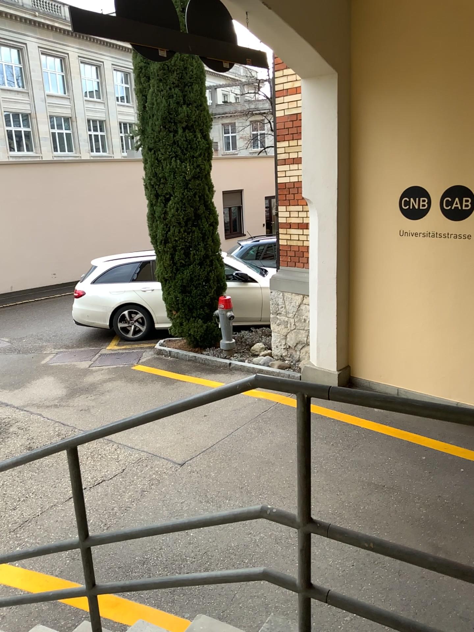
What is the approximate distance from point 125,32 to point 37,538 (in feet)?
11.6

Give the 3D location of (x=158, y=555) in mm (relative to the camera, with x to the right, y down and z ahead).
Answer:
(-503, 1589, 3377)

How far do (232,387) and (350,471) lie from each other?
9.92 ft

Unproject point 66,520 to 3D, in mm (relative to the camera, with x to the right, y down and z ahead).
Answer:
(-1278, 1599, 3953)

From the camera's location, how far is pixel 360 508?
384 centimetres

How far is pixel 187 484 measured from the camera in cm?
427

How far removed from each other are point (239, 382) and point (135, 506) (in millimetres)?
2767

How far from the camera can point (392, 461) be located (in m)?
4.44

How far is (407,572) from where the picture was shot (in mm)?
3281

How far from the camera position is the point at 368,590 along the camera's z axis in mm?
3139

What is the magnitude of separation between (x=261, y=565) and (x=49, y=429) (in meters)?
2.43

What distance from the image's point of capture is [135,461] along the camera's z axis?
4680 millimetres

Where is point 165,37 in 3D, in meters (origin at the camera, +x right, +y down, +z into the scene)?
(-0.51, -1.96, 3.78)

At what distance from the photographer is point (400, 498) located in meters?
3.95

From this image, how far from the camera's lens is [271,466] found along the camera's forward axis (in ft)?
14.6

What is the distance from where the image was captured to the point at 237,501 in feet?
13.1

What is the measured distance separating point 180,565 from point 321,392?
7.78 ft
